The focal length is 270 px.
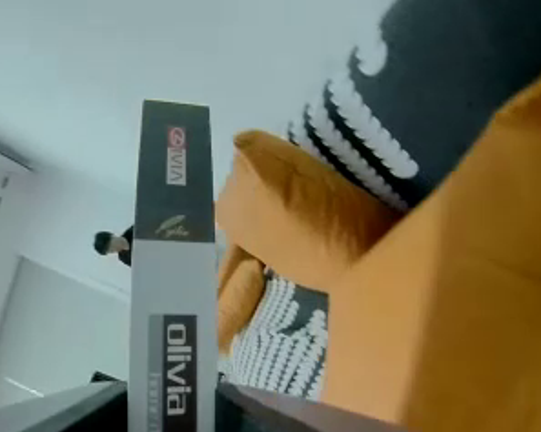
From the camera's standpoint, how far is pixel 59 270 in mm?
2432

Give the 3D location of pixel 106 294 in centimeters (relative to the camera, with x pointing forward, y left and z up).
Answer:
(267.6, 184.9, -89.8)

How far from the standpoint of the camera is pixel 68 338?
96.72 inches

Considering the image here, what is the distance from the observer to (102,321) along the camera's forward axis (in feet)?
8.632

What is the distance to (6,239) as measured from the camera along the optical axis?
2198 millimetres

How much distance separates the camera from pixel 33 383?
219.7cm

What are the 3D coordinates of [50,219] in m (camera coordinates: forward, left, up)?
(2.434, 2.442, 0.023)

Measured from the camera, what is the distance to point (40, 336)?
2328 millimetres

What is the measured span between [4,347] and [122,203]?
2.522 metres

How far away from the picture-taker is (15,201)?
2.282 metres

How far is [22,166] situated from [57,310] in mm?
1775

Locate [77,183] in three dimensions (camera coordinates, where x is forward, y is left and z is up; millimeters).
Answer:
(2568, 2111, 434)

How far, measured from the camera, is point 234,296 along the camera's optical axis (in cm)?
99.8

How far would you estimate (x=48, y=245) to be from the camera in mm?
2404
